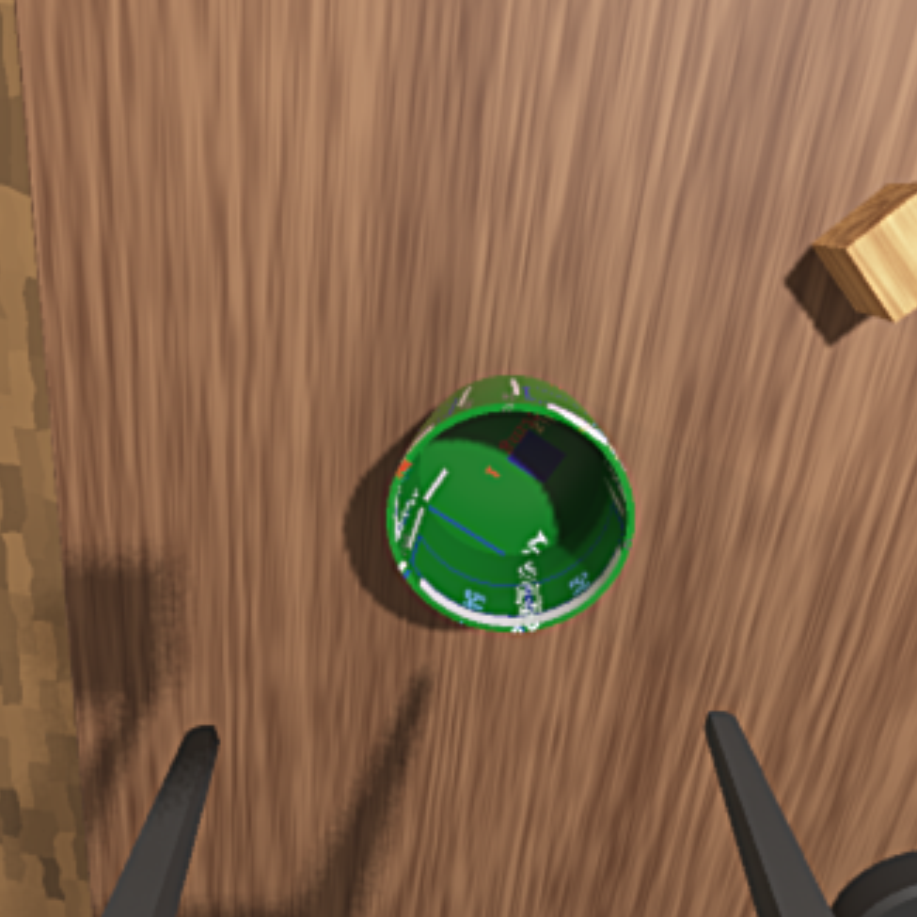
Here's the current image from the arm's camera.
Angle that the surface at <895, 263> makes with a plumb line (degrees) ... 90
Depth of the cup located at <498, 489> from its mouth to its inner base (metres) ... 0.049
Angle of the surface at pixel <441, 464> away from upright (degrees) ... 90
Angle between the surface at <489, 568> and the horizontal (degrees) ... 85
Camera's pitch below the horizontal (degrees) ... 72
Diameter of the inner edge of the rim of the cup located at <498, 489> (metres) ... 0.073
